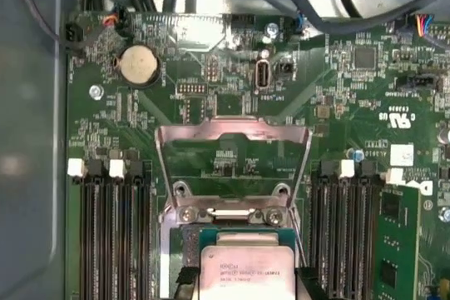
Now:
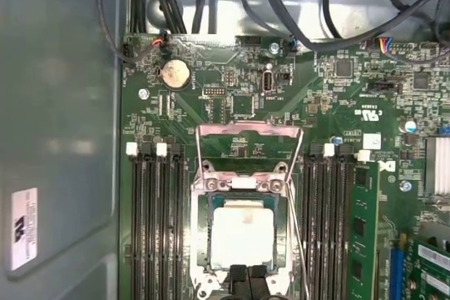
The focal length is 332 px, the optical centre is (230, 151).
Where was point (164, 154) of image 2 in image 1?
[120, 174]
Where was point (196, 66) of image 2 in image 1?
[167, 54]
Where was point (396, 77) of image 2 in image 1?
[434, 69]
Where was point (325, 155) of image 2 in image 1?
[342, 175]
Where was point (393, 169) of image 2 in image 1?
[429, 192]
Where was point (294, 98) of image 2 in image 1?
[299, 98]
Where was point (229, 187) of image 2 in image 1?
[212, 218]
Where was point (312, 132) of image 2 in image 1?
[322, 143]
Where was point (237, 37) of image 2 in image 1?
[222, 16]
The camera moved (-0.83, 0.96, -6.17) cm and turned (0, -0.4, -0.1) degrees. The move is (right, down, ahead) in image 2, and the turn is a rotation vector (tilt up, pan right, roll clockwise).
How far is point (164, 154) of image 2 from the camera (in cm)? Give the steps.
Match in image 1: (120, 174)
Lens distortion: small
Corrected for the turn = (120, 174) rotated by (0, 0.4, 0.1) degrees = (123, 174)
Shift in x = 123 - 164 = -41 px
Pixels from centre = 123 - 230 = -107 px
Depth = (focal length * move right - pixels from centre * move ahead) / shift = (332 * (-0.83) - (-107) * (-6.17)) / (-41) = (-275.56 - 660.19) / (-41) = -935.75 / (-41) = 22.8 cm
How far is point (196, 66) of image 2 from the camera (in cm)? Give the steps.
Match in image 1: (167, 54)
Lens distortion: small
Corrected for the turn = (167, 54) rotated by (0, 0.4, 0.1) degrees = (170, 54)
Shift in x = 170 - 196 = -26 px
Pixels from centre = 170 - 230 = -60 px
Depth = (focal length * move right - pixels from centre * move ahead) / shift = (332 * (-0.83) - (-60) * (-6.17)) / (-26) = (-275.56 - 370.2) / (-26) = -645.76 / (-26) = 24.8 cm
